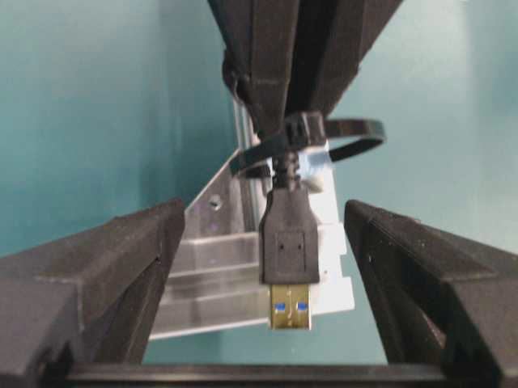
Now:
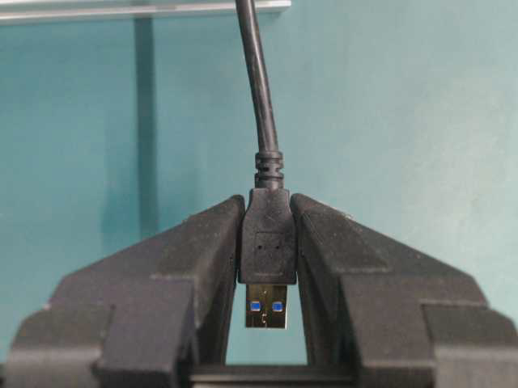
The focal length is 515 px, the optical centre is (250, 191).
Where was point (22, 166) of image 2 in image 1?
out of view
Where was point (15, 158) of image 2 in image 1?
out of view
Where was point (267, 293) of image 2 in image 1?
moved
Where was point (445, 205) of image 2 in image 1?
out of view
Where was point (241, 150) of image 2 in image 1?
out of view
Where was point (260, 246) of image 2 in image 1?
moved
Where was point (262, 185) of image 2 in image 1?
moved
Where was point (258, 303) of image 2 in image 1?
moved
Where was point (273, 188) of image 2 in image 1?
moved
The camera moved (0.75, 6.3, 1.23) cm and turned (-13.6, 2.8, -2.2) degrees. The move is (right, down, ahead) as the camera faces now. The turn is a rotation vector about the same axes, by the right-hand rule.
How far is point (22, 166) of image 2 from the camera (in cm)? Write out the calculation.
Same point in image 1: out of view, so can't triangulate
Estimated depth ≈ 18.5 cm
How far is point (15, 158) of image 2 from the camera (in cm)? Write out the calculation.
Same point in image 1: out of view, so can't triangulate
Estimated depth ≈ 18.4 cm
